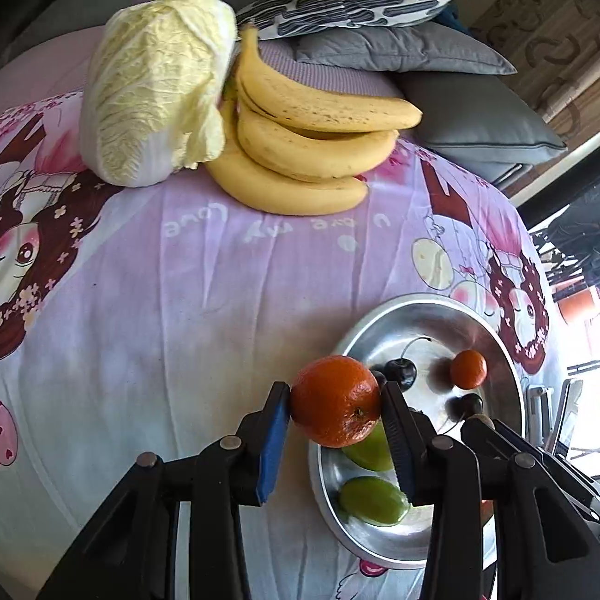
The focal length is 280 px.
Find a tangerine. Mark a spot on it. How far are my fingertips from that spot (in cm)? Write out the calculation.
Where the fingertips would meet: pixel (332, 391), depth ≈ 13.1 cm
Tangerine: pixel (335, 394), depth ≈ 10.4 cm
Ahead = object depth - fingertip depth = 10.4 - 13.1 = -2.7 cm
Right of the fingertips ≈ 0.1 cm
Down from the fingertips ≈ -0.5 cm
Straight-line distance = √(ahead² + right² + down²) = √((-2.7)² + 0.1² + (-0.5)²) = 2.7 cm
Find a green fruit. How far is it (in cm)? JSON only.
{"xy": [374, 501], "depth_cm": 15.9}
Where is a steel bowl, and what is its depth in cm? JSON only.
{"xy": [453, 330], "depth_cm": 25.4}
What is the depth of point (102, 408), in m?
0.133
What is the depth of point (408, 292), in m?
0.253
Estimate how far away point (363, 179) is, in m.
0.295
